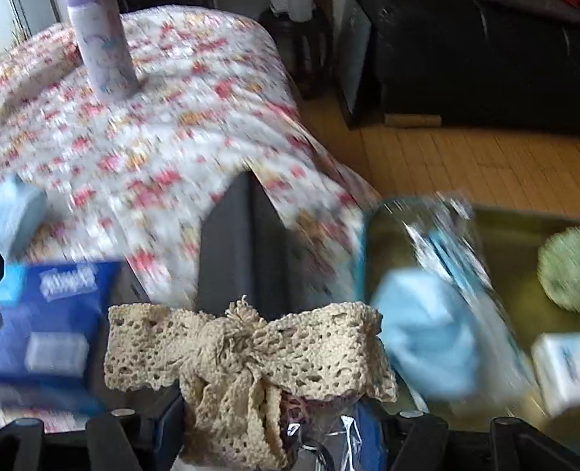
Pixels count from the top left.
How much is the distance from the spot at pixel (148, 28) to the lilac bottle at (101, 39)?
0.27 m
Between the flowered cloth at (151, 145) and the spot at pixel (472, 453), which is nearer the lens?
the spot at pixel (472, 453)
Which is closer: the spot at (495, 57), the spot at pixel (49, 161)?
the spot at pixel (49, 161)
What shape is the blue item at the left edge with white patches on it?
Rectangular, like a box
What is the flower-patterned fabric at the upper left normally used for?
Fabric like that is normally used to cover a surface such as a table or bed.
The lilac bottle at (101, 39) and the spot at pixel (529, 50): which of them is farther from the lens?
the spot at pixel (529, 50)
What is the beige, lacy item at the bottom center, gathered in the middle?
A crocheted lace bow
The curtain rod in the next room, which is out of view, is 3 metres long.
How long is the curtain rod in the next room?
The curtain rod in the next room is 3 metres long.
